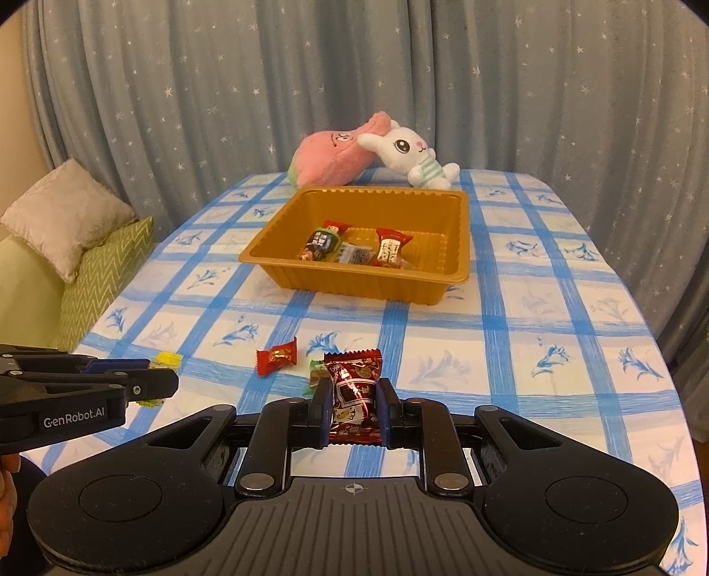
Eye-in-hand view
The distance between the lens and point <283, 369> is 337 millimetres.
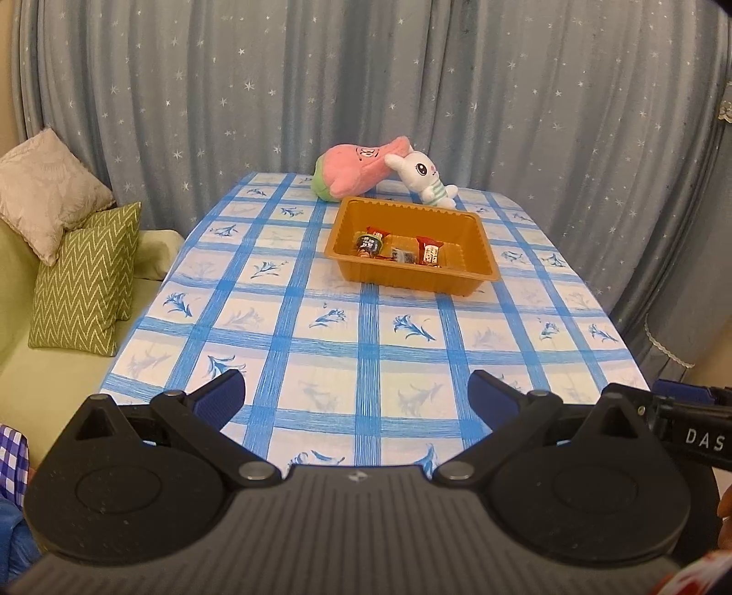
The distance between the lens and point <549, 384> is 409 millimetres.
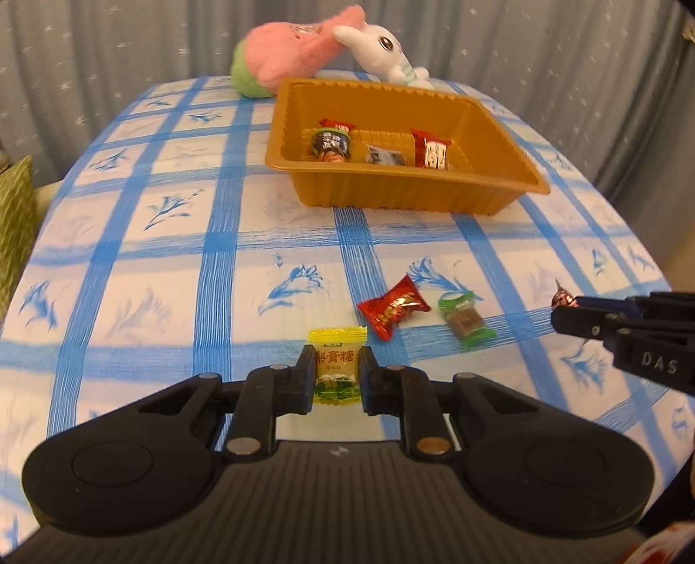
The distance between the lens and point <176, 19> is 481 millimetres.
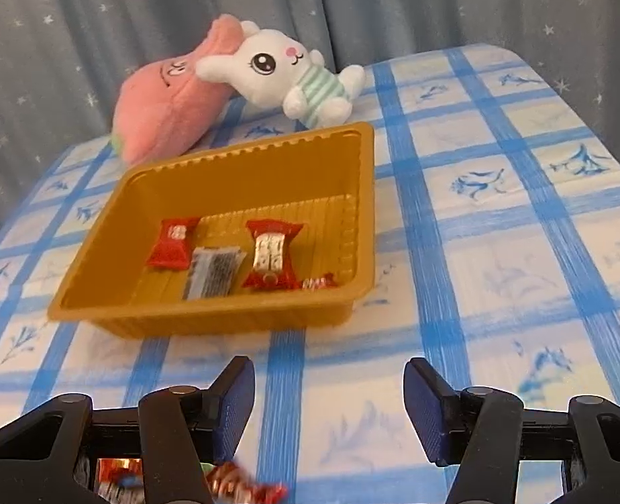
The distance between the lens and point <433, 251> is 414 millimetres.
